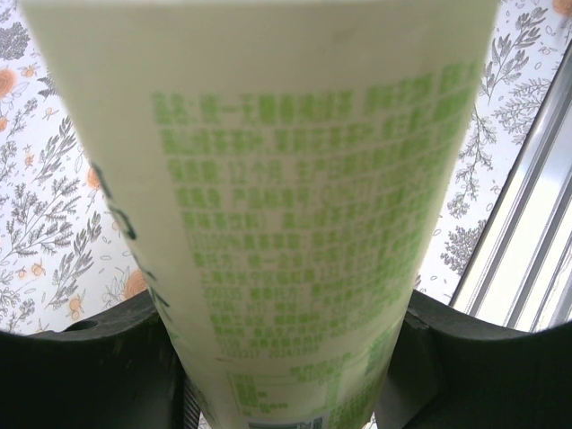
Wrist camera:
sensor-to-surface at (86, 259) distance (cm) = 36.4
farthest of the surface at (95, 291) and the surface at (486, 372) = surface at (95, 291)
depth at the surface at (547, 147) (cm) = 31.5
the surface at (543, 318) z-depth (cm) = 28.6
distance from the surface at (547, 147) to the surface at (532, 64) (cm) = 8.4
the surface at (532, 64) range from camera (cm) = 33.3
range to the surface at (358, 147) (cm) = 4.6
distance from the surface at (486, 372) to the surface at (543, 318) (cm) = 30.0
